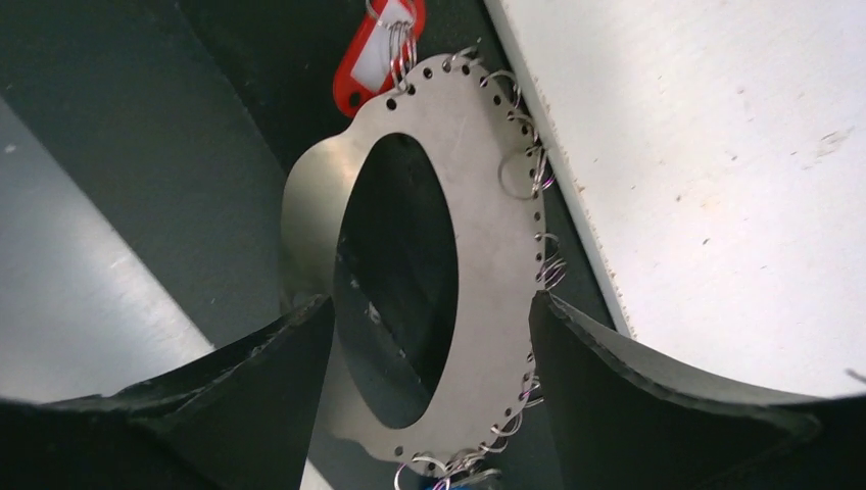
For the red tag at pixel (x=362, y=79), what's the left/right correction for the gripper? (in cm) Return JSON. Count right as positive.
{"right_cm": -2.4}

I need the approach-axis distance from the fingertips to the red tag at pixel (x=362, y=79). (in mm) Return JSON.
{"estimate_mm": 62}

